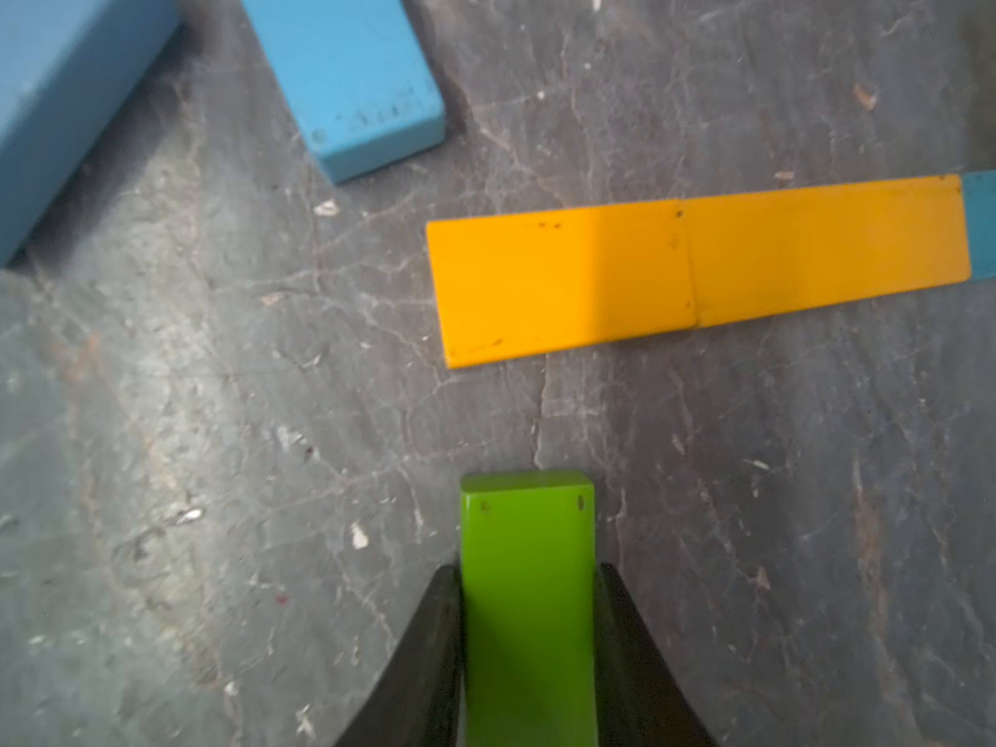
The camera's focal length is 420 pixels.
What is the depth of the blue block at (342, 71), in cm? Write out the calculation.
Real size ≈ 2.8 cm
Opposite edges: (285, 96), (416, 40)
Size in the image = √((416 − 285)² + (96 − 40)²) = 142 px
Depth = focal length × real size ÷ size in the image = 420 × 2.8 ÷ 142 = 8.3 cm
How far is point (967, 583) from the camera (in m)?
0.141
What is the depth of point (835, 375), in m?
0.129
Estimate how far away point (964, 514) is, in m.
0.141
